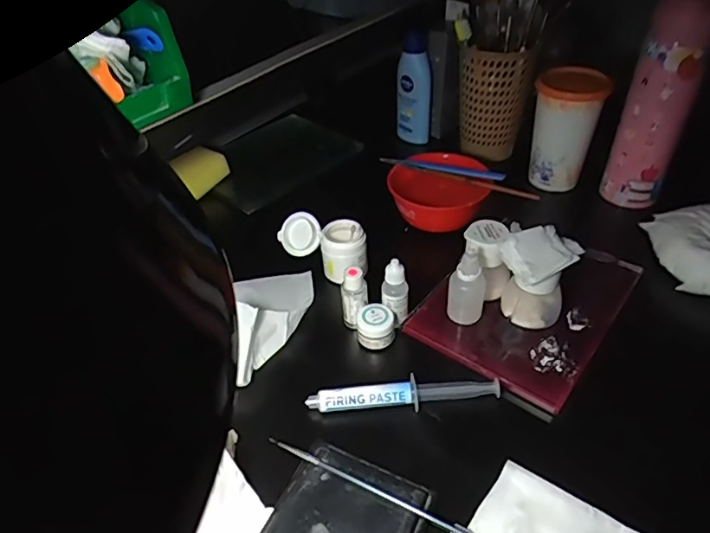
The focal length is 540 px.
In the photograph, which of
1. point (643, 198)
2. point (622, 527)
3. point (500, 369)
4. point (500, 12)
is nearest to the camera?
point (622, 527)

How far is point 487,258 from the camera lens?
468 mm

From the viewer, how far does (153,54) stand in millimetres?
411

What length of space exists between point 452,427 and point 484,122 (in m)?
0.39

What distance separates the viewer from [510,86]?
0.62 meters

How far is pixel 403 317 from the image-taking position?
1.585ft

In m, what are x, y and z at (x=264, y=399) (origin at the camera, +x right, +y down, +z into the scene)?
(-0.075, 0.110, 0.446)

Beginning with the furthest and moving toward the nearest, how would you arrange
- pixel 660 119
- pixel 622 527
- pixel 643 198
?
pixel 643 198 > pixel 660 119 > pixel 622 527

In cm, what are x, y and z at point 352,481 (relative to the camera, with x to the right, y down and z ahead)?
(-0.1, 14.7, 36.7)

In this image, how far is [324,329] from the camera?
1.713 ft

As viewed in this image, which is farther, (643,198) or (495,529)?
(643,198)

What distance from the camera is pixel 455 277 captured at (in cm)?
45.3

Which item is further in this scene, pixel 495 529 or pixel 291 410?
pixel 291 410

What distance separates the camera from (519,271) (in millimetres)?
430

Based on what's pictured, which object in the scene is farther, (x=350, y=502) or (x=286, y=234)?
(x=286, y=234)

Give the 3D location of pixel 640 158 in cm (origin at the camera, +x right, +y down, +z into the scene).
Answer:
(29.9, -11.3, 56.4)

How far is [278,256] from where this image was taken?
0.58m

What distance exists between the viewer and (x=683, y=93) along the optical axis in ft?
1.69

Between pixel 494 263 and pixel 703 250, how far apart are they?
0.645ft

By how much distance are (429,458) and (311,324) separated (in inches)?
7.01

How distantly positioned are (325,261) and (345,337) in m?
0.08

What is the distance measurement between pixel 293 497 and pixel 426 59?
0.53 metres

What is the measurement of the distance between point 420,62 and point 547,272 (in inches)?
14.40
